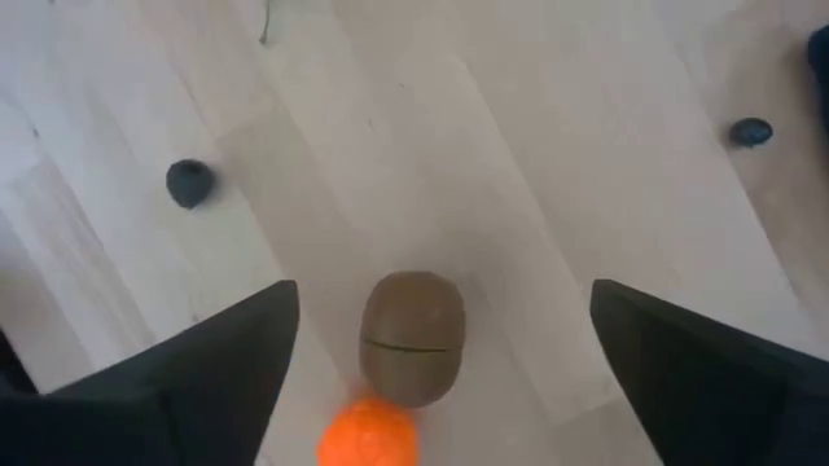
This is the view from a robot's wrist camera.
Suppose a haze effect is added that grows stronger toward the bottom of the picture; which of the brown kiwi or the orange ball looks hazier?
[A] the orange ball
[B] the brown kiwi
[A] the orange ball

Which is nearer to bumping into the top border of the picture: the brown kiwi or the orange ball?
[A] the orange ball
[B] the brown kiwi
[B] the brown kiwi

